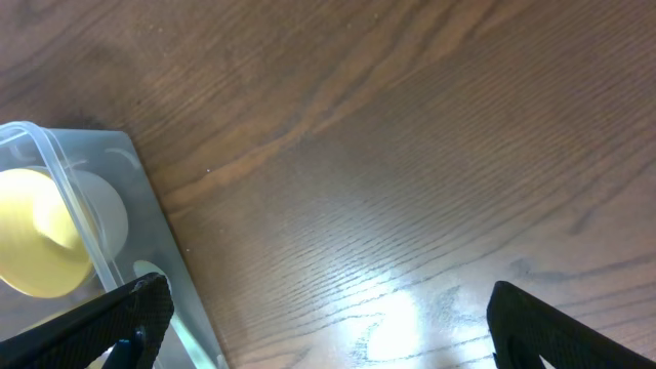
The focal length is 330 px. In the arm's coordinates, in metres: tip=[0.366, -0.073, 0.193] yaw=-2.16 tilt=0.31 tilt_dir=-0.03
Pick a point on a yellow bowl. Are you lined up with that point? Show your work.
Yellow bowl: pixel (46, 265)
Going straight down, the gripper lands at: (365, 185)
Gap right in the image ≈ -0.290 m
Gap up in the image ≈ -0.079 m
Image right, in the arm's axes = (cos(yaw), sin(yaw)) = (cos(-2.16), sin(-2.16)) = (-0.556, -0.831)
Image up, in the arm's axes = (-sin(yaw), cos(yaw)) = (0.831, -0.556)
Move = gap right × image right + gap up × image up = -0.290 × (-0.556, -0.831) + (-0.079) × (0.831, -0.556) = (0.096, 0.285) m
Target = tip + move = (0.366, -0.073) + (0.096, 0.285) = (0.462, 0.212) m
Length of the move = √(0.096² + 0.285²) = 0.301 m
Lined up (within 0.02 m)? 0.301 ≥ 0.02, so no
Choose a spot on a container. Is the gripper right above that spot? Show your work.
Container: pixel (85, 159)
Going straight down, the gripper lands at: (365, 185)
Gap right in the image ≈ -0.231 m
Gap up in the image ≈ 0.022 m
Image right, in the arm's axes = (cos(yaw), sin(yaw)) = (cos(-2.16), sin(-2.16)) = (-0.556, -0.831)
Image up, in the arm's axes = (-sin(yaw), cos(yaw)) = (0.831, -0.556)
Move = gap right × image right + gap up × image up = -0.231 × (-0.556, -0.831) + 0.022 × (0.831, -0.556) = (0.147, 0.180) m
Target = tip + move = (0.366, -0.073) + (0.147, 0.180) = (0.513, 0.107) m
Length of the move = √(0.147² + 0.180²) = 0.232 m
Lined up (within 0.02 m)? 0.232 ≥ 0.02, so no
